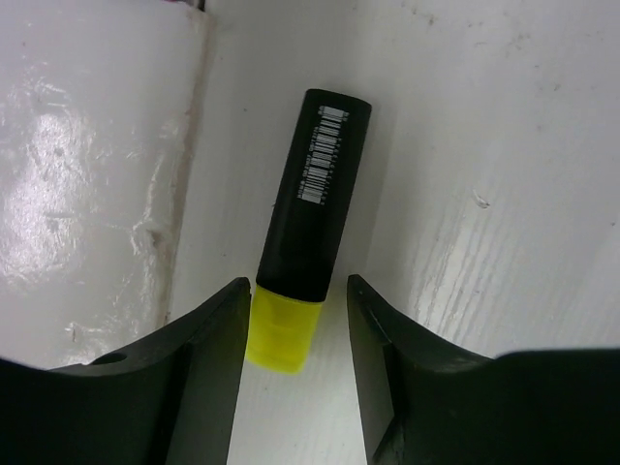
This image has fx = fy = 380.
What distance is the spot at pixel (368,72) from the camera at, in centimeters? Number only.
13.4
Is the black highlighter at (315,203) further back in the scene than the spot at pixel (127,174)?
Nope.
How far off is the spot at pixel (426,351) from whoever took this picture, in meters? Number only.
0.076
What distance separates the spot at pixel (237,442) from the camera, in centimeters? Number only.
17.4
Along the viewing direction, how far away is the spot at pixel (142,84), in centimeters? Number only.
14.5
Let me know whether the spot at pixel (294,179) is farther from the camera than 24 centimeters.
Nope.
